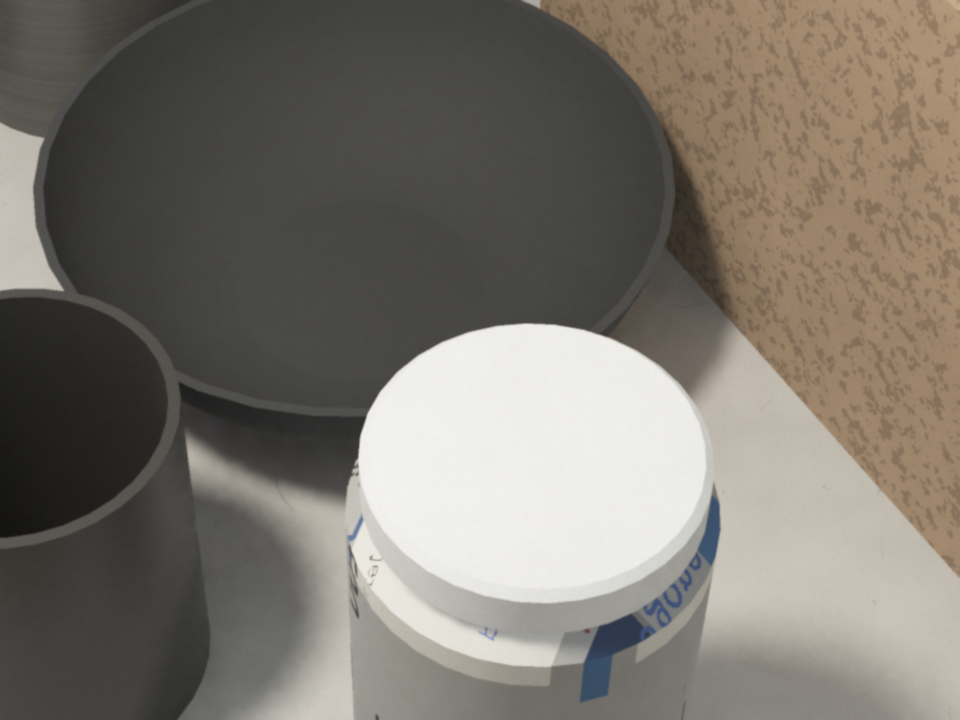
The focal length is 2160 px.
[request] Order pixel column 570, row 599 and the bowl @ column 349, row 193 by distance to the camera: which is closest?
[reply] pixel column 570, row 599
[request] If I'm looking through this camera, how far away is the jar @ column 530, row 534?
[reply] approximately 43.6cm
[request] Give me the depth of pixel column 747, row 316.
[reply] approximately 66.6cm
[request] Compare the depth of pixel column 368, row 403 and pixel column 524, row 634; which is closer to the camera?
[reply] pixel column 524, row 634
